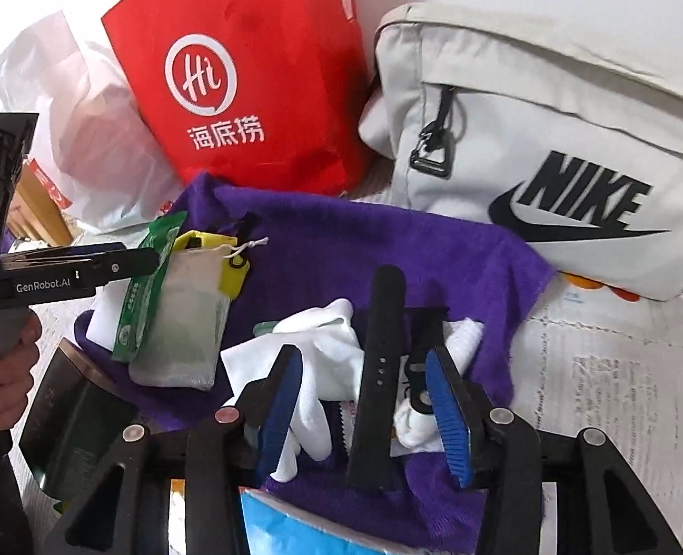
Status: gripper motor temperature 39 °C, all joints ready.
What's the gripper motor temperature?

39 °C

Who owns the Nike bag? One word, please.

Unknown

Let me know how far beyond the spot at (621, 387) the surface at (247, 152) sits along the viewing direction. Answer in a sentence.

Along the optical axis, the surface at (247, 152) lies beyond the spot at (621, 387) by 14.0 cm.

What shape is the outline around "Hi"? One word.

Circle

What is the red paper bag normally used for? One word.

Carrying

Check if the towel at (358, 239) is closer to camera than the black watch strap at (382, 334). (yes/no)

No

